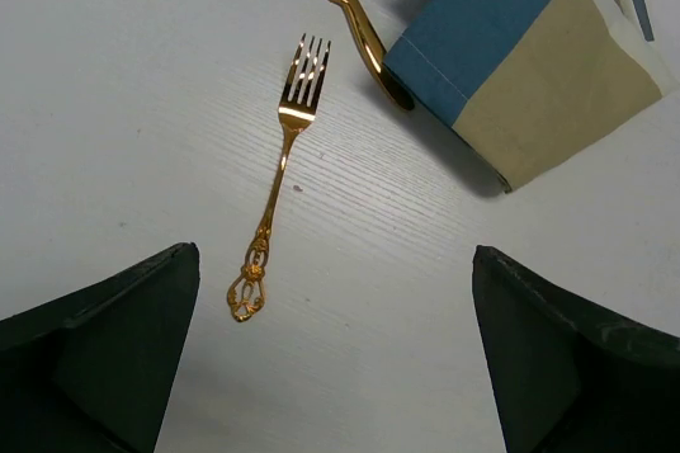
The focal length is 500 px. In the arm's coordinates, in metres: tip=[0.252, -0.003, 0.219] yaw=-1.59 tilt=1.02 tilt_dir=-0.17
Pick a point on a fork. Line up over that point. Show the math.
Fork: at (281, 164)
Where the gripper would land: (273, 257)
Gap right in the image: about 0.004 m
Gap up in the image: about 0.066 m
Image right, in the arm's axes = (cos(yaw), sin(yaw)) = (cos(-1.59), sin(-1.59)) = (-0.019, -1.000)
Image up, in the arm's axes = (-sin(yaw), cos(yaw)) = (1.000, -0.019)
Move = gap right * image right + gap up * image up = 0.004 * (-0.019, -1.000) + 0.066 * (1.000, -0.019) = (0.066, -0.005) m
Target = tip + move = (0.252, -0.003) + (0.066, -0.005) = (0.318, -0.008) m
Distance to move = sqrt(0.066^2 + (-0.005)^2) = 0.066 m
Lined up already (within 0.02 m)? 0.066 >= 0.02, so no
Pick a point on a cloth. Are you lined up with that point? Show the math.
Cloth: at (525, 55)
Where the gripper would land: (273, 257)
Gap right in the image: about 0.167 m
Gap up in the image: about 0.141 m
Image right, in the arm's axes = (cos(yaw), sin(yaw)) = (cos(-1.59), sin(-1.59)) = (-0.019, -1.000)
Image up, in the arm's axes = (-sin(yaw), cos(yaw)) = (1.000, -0.019)
Move = gap right * image right + gap up * image up = 0.167 * (-0.019, -1.000) + 0.141 * (1.000, -0.019) = (0.138, -0.170) m
Target = tip + move = (0.252, -0.003) + (0.138, -0.170) = (0.390, -0.173) m
Distance to move = sqrt(0.138^2 + (-0.170)^2) = 0.219 m
Lined up (within 0.02 m)? 0.219 >= 0.02, so no
